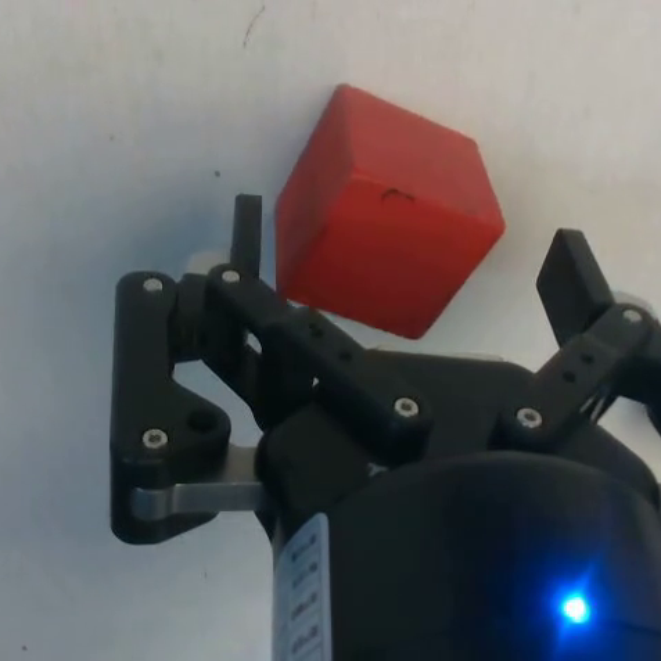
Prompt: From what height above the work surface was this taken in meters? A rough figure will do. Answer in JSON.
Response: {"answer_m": 0.24}

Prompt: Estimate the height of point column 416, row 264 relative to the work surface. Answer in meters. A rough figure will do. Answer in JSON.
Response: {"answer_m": 0.05}

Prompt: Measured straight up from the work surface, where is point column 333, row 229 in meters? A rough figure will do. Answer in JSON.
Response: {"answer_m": 0.05}

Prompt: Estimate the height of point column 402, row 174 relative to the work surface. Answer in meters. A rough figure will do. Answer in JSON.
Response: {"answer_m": 0.04}

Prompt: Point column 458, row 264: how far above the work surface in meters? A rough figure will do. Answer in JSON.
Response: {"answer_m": 0.05}

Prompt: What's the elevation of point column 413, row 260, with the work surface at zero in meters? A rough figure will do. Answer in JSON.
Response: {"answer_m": 0.05}

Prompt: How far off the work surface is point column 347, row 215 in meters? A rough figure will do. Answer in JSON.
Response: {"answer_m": 0.05}

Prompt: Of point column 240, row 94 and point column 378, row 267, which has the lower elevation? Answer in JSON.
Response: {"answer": "point column 240, row 94"}

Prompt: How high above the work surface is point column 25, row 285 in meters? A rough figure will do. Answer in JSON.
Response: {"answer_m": 0.00}

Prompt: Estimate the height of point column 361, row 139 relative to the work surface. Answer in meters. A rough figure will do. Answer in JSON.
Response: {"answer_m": 0.03}

